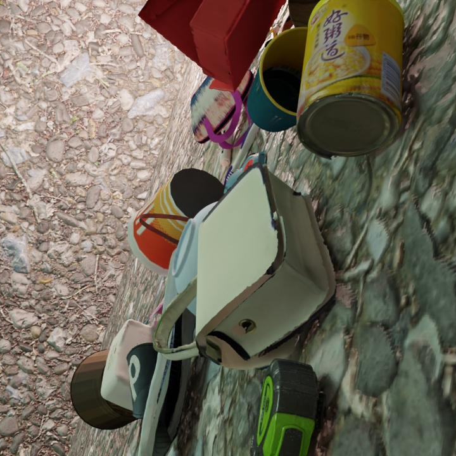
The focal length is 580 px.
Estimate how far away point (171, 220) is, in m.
0.769
